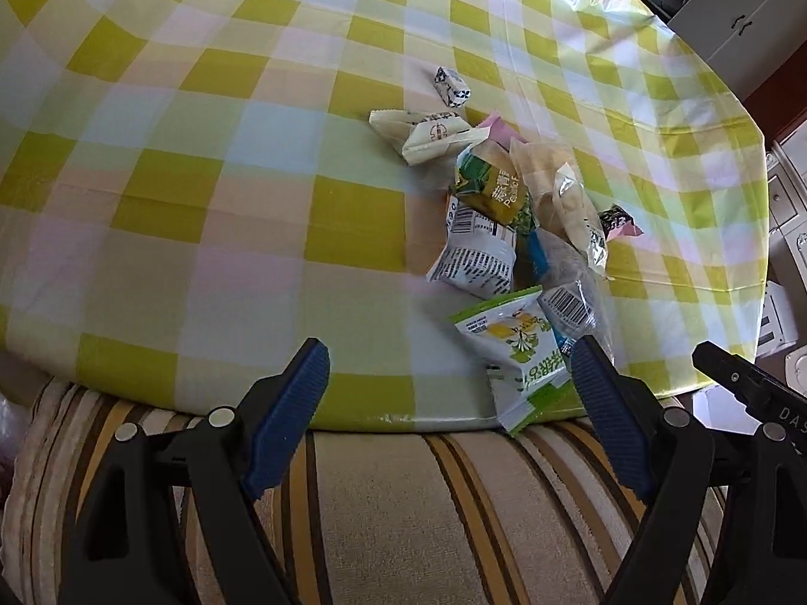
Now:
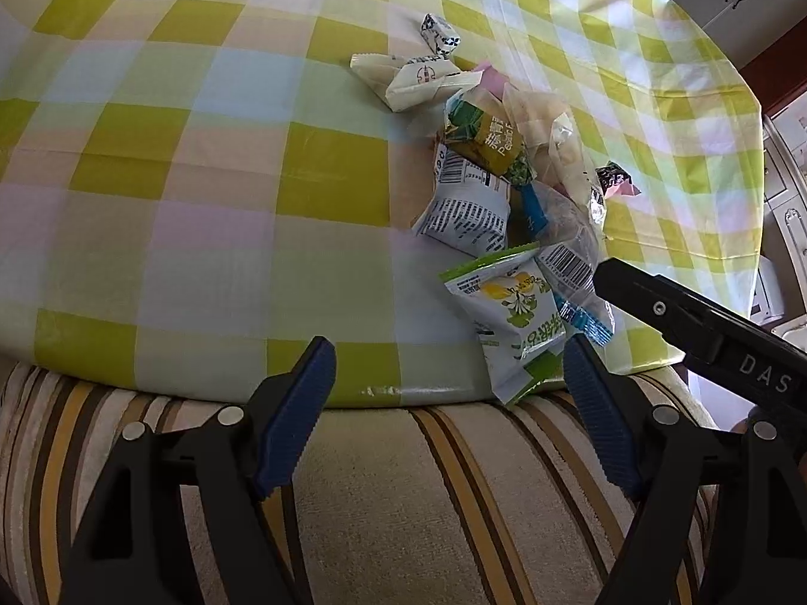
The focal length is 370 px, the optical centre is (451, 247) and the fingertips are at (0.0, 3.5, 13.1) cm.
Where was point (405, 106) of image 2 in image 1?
[420, 161]
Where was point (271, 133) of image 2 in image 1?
[298, 184]
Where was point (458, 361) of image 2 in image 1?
[467, 393]
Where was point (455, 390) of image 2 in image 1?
[463, 420]
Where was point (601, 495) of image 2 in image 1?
[596, 512]
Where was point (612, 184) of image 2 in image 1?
[615, 227]
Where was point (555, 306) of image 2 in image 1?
[556, 343]
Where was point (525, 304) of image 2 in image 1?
[527, 342]
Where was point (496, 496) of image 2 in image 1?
[498, 510]
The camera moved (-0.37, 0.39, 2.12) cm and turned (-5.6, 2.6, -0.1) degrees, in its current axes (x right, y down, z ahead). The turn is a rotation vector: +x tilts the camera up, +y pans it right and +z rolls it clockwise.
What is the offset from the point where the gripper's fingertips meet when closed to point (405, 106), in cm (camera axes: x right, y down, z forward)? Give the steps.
In image 1: (420, 161)
Lens distortion: too large to triangulate
Depth: about 19.8 cm
Right of the camera: about -2.6 cm
Down from the camera: about -7.9 cm
From the fingertips = (right, down, depth) - fingertips = (-2.6, -7.9, 19.8) - (0.0, 3.5, 13.1) = (-2.6, -11.4, 6.7) cm
Between the fingers? no
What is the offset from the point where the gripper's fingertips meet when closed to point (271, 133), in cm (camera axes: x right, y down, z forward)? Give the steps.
In image 1: (298, 184)
Lens distortion: too large to triangulate
Depth: about 17.0 cm
Right of the camera: about -9.4 cm
Down from the camera: about -5.9 cm
From the fingertips = (right, down, depth) - fingertips = (-9.4, -5.9, 17.0) - (0.0, 3.5, 13.1) = (-9.4, -9.4, 3.9) cm
Between the fingers? no
